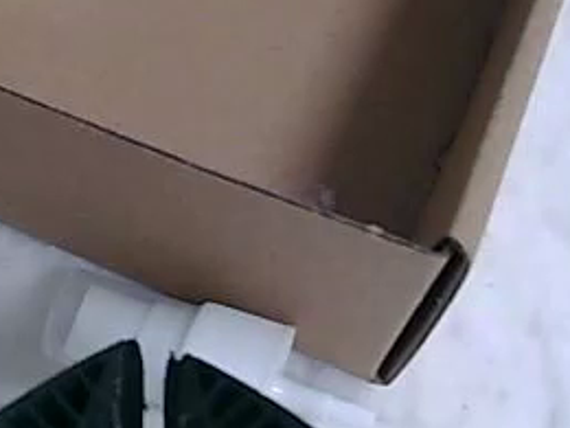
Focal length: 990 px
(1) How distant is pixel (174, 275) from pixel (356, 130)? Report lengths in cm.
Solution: That's roughly 6.8 centimetres.
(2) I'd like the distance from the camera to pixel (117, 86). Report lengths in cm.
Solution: I'd say 25.1 centimetres.
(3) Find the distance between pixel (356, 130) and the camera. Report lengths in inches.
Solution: Pixel (356, 130) sits about 10.0 inches away.
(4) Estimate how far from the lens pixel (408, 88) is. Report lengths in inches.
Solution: Close to 10.3 inches.
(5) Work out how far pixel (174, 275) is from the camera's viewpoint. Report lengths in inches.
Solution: 8.4 inches from the camera.
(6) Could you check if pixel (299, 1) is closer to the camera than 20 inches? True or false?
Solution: true
